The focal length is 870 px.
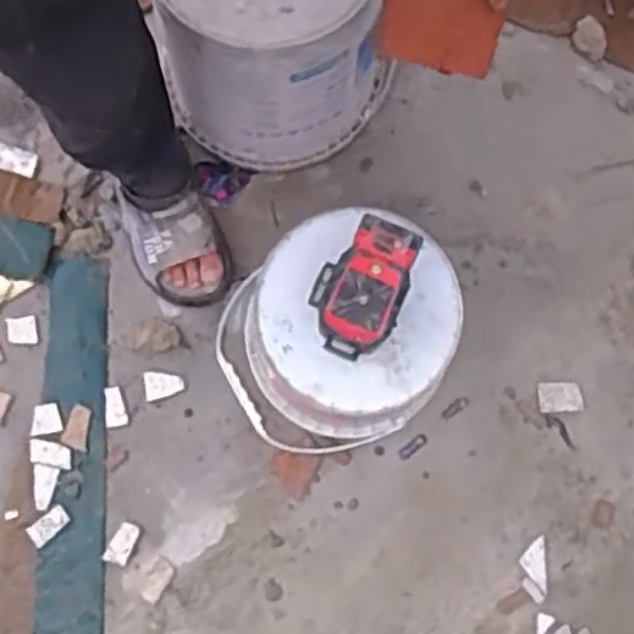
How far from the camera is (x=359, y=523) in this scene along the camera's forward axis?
46.66 inches

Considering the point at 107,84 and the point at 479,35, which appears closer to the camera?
the point at 479,35

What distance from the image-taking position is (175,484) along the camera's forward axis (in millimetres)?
1204

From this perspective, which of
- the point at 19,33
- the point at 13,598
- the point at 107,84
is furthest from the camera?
the point at 13,598

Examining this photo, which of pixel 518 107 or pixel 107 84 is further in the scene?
pixel 518 107

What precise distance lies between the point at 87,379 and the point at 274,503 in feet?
1.014

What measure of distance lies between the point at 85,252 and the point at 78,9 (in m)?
0.621

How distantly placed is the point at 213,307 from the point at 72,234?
23.0 cm

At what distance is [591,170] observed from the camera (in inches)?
49.27

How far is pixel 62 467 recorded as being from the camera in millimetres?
1197

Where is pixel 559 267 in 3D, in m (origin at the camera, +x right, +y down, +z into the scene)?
(0.340, -0.072, 1.227)

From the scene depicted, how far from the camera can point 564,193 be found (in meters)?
1.242

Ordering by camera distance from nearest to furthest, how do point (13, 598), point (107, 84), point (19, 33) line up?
point (19, 33) → point (107, 84) → point (13, 598)

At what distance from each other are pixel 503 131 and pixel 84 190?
2.015 feet

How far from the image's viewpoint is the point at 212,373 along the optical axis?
47.89 inches

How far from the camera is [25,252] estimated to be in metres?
1.228

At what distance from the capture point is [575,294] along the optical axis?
4.004 feet

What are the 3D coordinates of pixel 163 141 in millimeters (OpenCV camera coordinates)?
(-189, -216, 1050)

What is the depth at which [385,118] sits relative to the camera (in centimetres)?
126.5

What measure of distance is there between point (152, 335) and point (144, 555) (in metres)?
0.292

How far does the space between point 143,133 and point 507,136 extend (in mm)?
539

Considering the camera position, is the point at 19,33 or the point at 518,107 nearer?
the point at 19,33

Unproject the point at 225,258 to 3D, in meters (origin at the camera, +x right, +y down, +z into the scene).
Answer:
(-0.128, -0.083, 1.208)
